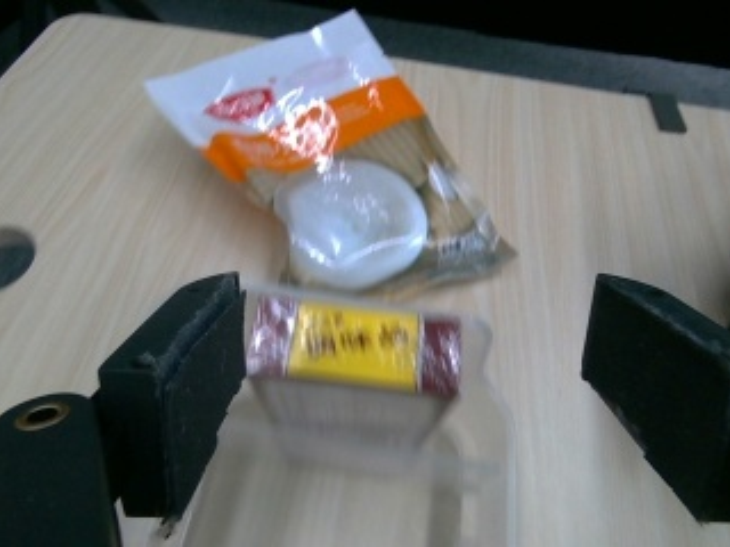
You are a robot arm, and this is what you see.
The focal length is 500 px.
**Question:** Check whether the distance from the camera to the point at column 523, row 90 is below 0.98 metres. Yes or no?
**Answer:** Yes.

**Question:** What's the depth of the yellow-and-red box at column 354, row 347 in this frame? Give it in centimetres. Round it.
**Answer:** 14 centimetres.

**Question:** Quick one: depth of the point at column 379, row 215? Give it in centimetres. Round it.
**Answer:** 28 centimetres.

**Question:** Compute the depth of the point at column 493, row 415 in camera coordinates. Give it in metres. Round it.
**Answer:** 0.26 metres.

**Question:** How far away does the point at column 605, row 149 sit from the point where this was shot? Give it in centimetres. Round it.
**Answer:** 37 centimetres.

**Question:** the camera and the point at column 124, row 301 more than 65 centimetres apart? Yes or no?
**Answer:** No.

